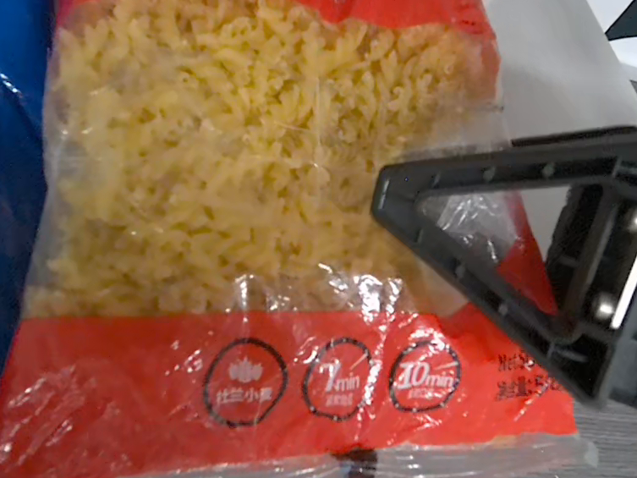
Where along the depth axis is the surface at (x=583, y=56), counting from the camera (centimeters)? roughly 31cm
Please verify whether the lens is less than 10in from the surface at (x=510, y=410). yes
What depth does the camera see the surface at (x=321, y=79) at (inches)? roughly 7in
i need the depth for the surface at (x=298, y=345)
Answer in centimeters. roughly 15cm
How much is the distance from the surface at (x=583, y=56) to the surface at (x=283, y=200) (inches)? roughly 9in
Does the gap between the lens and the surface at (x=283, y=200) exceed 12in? no
